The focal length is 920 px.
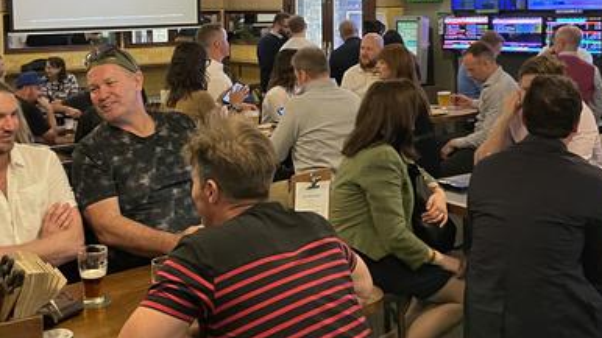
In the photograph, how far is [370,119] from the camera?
133 inches

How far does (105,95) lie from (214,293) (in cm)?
147

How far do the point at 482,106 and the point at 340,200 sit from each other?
3.09 m

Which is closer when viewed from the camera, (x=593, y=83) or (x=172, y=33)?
(x=593, y=83)

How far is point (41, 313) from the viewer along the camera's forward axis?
2.12m

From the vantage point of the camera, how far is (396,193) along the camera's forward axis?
3340mm

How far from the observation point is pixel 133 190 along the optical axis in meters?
3.12

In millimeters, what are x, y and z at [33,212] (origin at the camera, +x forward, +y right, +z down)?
(2887, -852, 139)

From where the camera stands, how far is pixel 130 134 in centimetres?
317

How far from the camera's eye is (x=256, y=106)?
6.72 m

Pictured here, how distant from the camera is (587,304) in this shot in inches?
108

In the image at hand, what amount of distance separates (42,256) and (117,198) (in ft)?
1.34

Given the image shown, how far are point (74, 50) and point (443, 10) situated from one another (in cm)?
483

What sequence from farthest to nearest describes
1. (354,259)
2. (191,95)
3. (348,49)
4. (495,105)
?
(348,49) > (495,105) > (191,95) > (354,259)

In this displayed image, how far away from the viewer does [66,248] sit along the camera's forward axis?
9.28 ft

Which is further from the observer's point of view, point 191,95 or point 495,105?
point 495,105

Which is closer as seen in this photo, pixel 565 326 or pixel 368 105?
pixel 565 326

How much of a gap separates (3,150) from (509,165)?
61.8 inches

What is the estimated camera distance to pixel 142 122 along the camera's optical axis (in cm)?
322

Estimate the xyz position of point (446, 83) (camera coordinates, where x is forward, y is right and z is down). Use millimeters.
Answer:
(11475, 1808, -1067)

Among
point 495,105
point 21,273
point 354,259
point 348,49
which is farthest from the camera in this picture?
point 348,49

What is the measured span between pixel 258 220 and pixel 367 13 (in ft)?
34.0

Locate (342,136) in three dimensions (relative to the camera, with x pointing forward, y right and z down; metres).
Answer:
(4.94, 0.22, -0.18)
